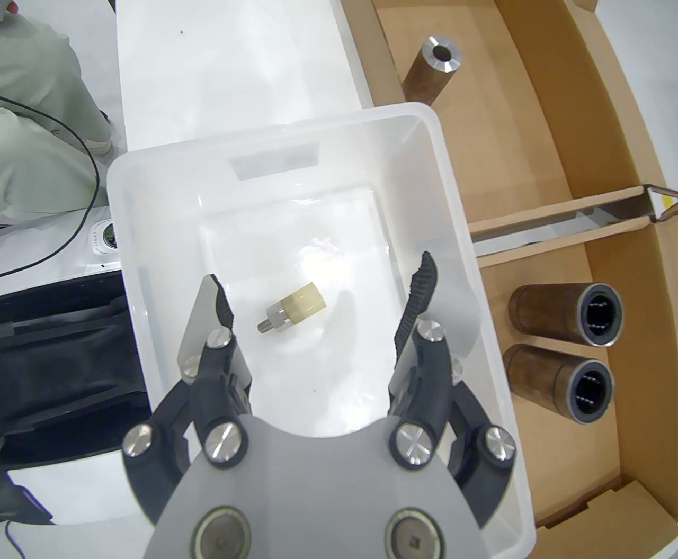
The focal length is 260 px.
how far away is the small fitting at pixel <294, 312> from the cardboard boxes at pixel <531, 159>
[cm] Just the number.
Answer:
30.3
Does the small fitting at pixel <294, 312> surpass 6 cm in width?
Answer:
No.
How much length does the small fitting at pixel <294, 312> have, in cm? Just the number.
Answer:
6.3
